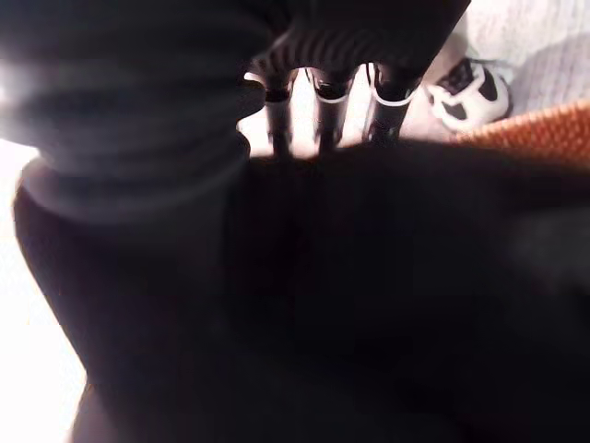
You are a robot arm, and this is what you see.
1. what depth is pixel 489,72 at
19.7 inches
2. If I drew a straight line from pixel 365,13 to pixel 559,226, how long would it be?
6.1 inches
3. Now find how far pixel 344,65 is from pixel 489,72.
22.9 inches
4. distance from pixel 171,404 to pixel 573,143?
11.5 inches
